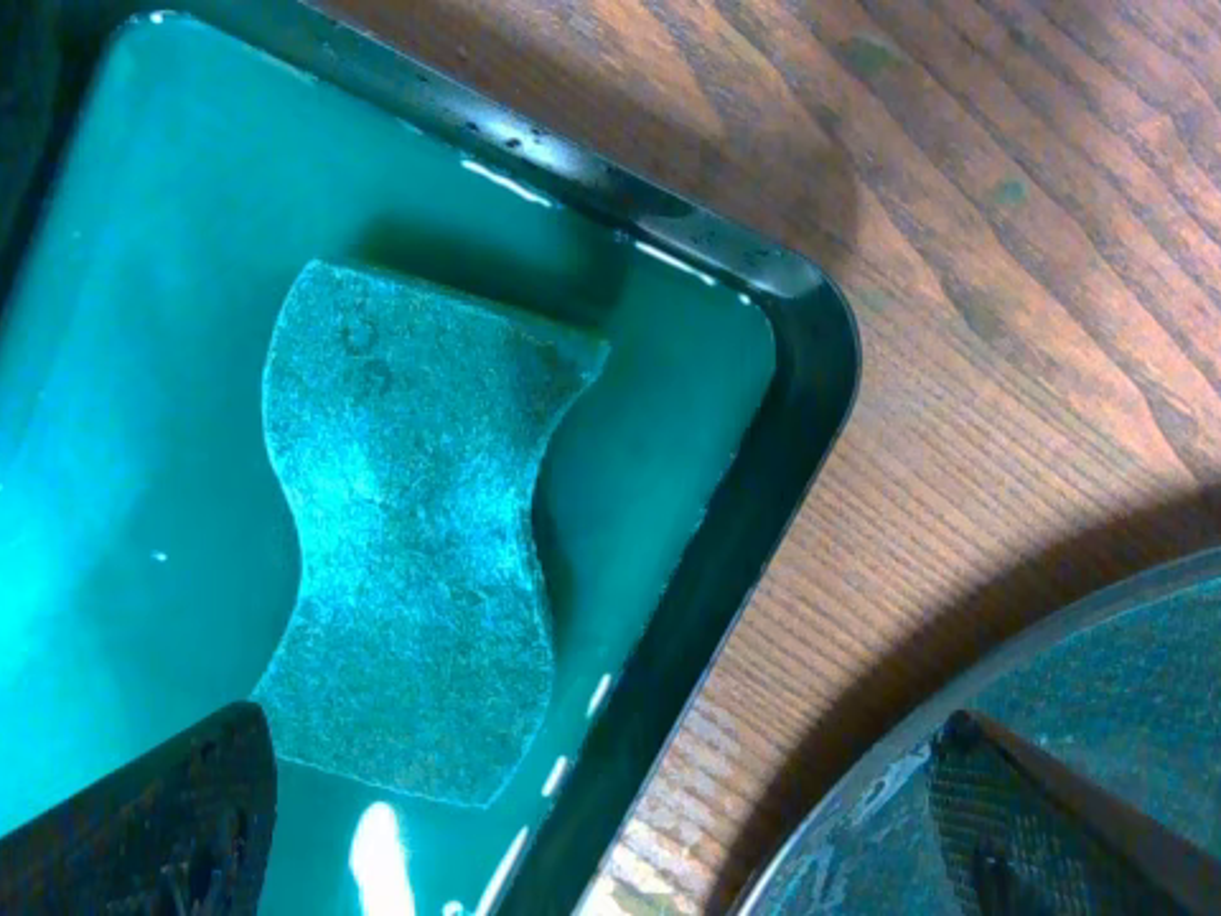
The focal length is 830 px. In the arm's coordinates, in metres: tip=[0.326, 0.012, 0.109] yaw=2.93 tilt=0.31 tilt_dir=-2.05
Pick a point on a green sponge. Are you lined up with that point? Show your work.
Green sponge: pixel (426, 382)
Spot straight below the gripper: (560, 518)
Offset right in the image ≈ -0.030 m
Offset up in the image ≈ 0.036 m
Image right, in the arm's axes = (cos(yaw), sin(yaw)) = (cos(2.93), sin(2.93)) = (-0.978, 0.210)
Image up, in the arm's axes = (-sin(yaw), cos(yaw)) = (-0.210, -0.978)
Move = offset right × image right + offset up × image up = -0.030 × (-0.978, 0.210) + 0.036 × (-0.210, -0.978) = (0.022, -0.042) m
New position = tip + move = (0.326, 0.012) + (0.022, -0.042) = (0.348, -0.030) m
Length of the move = √(0.022² + (-0.042)²) = 0.047 m
Lined up (within 0.02 m)? 0.047 ≥ 0.02, so no
